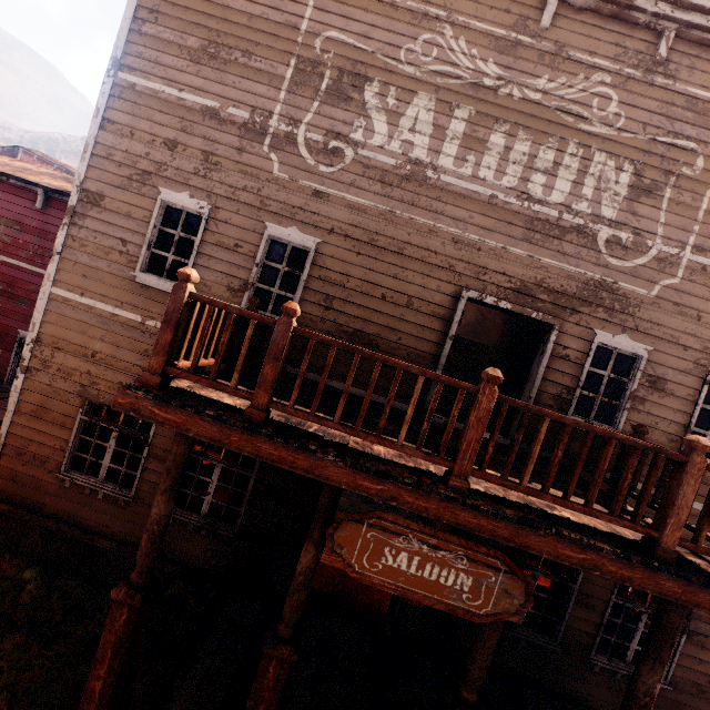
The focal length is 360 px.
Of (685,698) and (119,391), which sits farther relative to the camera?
(685,698)

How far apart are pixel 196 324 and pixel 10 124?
11870 centimetres

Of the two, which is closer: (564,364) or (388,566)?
(388,566)

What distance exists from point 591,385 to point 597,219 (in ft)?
27.6

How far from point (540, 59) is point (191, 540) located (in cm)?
1044

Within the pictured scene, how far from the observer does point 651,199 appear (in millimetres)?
6062

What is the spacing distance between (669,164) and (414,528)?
24.3 feet

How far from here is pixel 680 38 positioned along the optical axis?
5.98m

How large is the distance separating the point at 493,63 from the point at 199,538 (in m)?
9.85

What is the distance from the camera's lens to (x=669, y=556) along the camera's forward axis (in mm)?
3064

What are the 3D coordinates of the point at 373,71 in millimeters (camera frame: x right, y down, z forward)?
(318, -4922, 6164)

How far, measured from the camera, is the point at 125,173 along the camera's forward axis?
634 centimetres

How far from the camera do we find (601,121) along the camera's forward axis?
6.05 metres

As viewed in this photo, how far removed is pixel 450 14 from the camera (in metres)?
6.10

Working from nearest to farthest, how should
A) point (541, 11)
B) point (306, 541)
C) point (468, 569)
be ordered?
point (468, 569) → point (306, 541) → point (541, 11)

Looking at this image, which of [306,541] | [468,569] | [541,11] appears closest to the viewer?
[468,569]

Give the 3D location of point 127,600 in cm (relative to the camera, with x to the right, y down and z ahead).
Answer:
(-231, 249, 360)

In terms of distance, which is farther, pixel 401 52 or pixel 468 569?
pixel 401 52

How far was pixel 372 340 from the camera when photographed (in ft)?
20.6

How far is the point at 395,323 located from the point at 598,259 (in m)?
3.65

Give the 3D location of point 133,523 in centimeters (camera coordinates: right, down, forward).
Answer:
(-404, 307, 648)

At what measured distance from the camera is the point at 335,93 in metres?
6.20

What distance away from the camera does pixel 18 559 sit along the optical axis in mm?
6555
